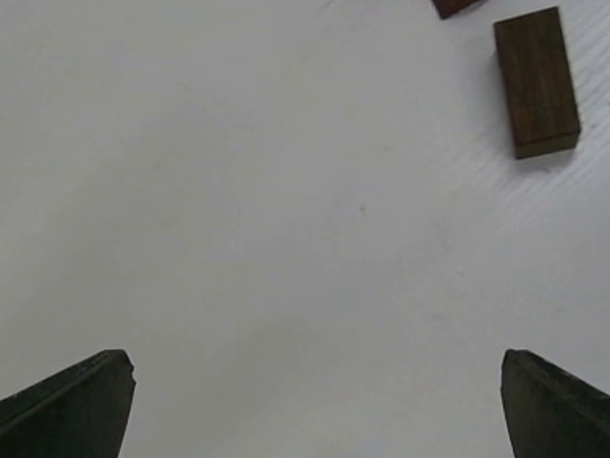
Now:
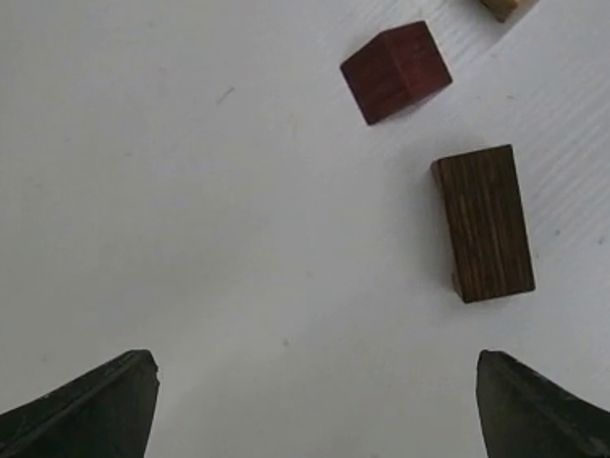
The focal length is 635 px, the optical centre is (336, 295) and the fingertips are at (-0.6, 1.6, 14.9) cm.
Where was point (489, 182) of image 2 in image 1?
[538, 37]
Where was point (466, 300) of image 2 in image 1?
[523, 152]
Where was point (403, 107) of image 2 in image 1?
[472, 2]
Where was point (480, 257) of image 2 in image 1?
[529, 102]
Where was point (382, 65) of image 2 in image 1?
out of view
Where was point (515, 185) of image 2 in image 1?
[561, 42]
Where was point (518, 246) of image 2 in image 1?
[564, 92]
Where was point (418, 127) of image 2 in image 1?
[484, 18]
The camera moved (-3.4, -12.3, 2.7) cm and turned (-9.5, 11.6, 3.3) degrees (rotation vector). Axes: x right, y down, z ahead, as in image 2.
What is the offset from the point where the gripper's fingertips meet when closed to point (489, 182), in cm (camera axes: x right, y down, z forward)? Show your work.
Same point in image 1: (538, 37)
Lens distortion: small
Without the rotation = (538, 37) rotated by (9.5, -11.6, -3.3) degrees = (396, -90)
Parallax in y = -90 - 182 = -272 px
Pixels from centre = -90 - 295 = -385 px
Depth = (focal length * move down - pixels from centre * move ahead) / parallax = (635 * (-12.3) - (-385) * 2.7) / (-272) = (-7810.5 - (-1039.5)) / (-272) = -6771 / (-272) = 24.9 cm
Right of the camera = (x - centre x) * depth / focal length = (489 - 336) * 24.9 / 635 = 6.0 cm
Down from the camera = (y - centre y) * depth / focal length = (182 - 295) * 24.9 / 635 = -4.4 cm
From the fingertips = (right, down, depth) - fingertips = (6.0, -4.4, 24.9) - (-0.6, 1.6, 14.9) = (6.6, -6.0, 10.0) cm
Would the fingertips close on that exact spot? no
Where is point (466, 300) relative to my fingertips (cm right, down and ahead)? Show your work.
Same point in image 1: (523, 152)
Lens distortion: small
Without the rotation = (523, 152) rotated by (9.5, -11.6, -3.3) degrees = (384, 36)
Parallax in y = 36 - 300 = -264 px
Pixels from centre = 36 - 295 = -259 px
Depth = (focal length * move down - pixels from centre * move ahead) / parallax = (635 * (-12.3) - (-259) * 2.7) / (-264) = (-7810.5 - (-699.3)) / (-264) = -7111.2 / (-264) = 26.9 cm
Right of the camera = (x - centre x) * depth / focal length = (466 - 336) * 26.9 / 635 = 5.5 cm
Down from the camera = (y - centre y) * depth / focal length = (300 - 295) * 26.9 / 635 = 0.2 cm
From the fingertips = (right, down, depth) - fingertips = (5.5, 0.2, 26.9) - (-0.6, 1.6, 14.9) = (6.1, -1.4, 12.0) cm
Would the fingertips close on that exact spot? no
